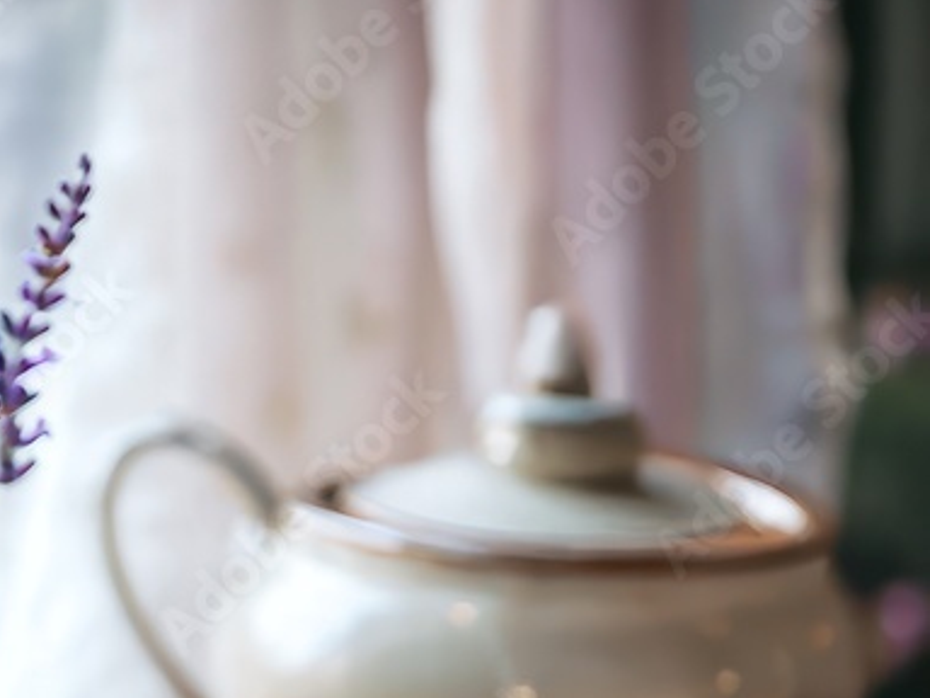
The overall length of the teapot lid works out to 114 millimetres.
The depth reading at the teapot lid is 1067 millimetres.
